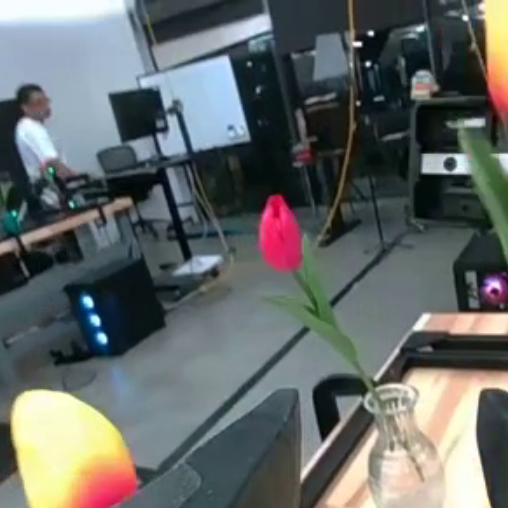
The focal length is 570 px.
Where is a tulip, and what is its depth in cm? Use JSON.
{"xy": [77, 470], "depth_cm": 16.1}
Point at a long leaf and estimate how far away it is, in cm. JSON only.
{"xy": [325, 330], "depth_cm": 43.8}
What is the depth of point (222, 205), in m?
5.61
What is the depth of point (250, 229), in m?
5.73
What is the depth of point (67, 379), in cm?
330.2
